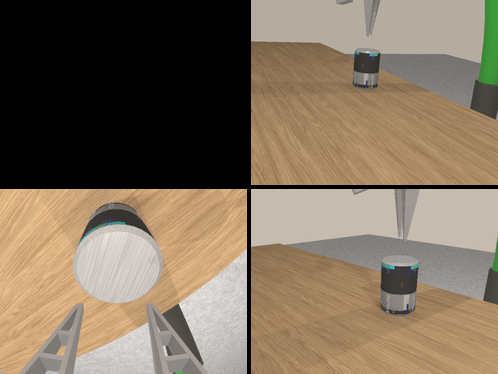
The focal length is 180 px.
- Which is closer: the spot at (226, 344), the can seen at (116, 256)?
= can seen at (116, 256)
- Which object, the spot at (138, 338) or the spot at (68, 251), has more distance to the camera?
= spot at (138, 338)
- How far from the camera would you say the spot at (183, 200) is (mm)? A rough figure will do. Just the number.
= 215
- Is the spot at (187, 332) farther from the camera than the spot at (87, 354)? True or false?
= False.
